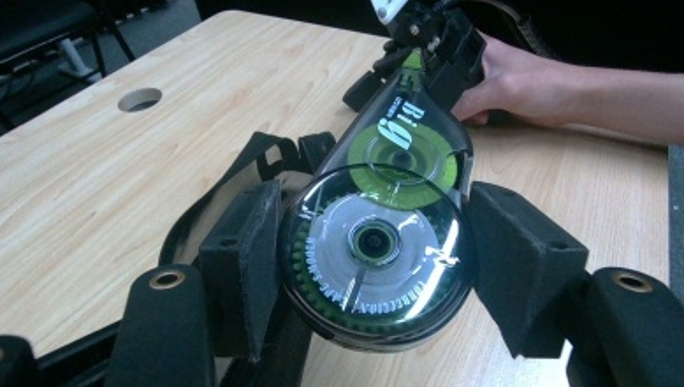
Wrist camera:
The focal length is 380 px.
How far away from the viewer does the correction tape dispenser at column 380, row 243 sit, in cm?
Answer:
9.4 cm
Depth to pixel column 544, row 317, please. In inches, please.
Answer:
3.0 in
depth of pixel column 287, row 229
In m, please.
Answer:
0.096 m
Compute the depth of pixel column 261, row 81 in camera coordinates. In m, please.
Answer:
0.449 m
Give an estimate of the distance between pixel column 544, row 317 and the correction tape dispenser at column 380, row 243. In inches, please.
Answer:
1.5 in
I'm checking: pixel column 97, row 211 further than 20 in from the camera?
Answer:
no
